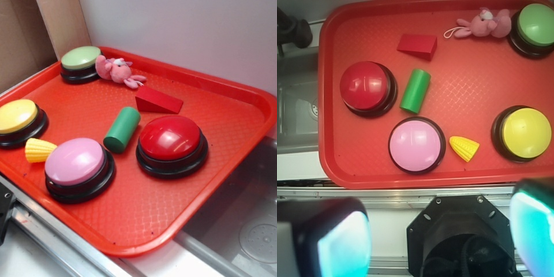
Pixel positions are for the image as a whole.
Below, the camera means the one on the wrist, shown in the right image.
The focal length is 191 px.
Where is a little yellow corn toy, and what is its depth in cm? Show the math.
Location: (465, 149)
Endpoints: (451, 136), (474, 154)
Size in pixels = √((474 − 451)² + (154 − 136)²) = 29 px
Real size ≈ 4.6 cm
Distance from the camera = focal length × real size ÷ size in pixels = 191 × 4.6 ÷ 29 = 30.3 cm
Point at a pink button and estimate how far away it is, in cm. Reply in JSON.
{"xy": [416, 144], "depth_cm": 27.2}
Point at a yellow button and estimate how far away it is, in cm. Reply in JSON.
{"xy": [527, 132], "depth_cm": 27.8}
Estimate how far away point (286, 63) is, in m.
0.334
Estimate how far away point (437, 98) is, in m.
0.321
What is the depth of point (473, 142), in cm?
29.8
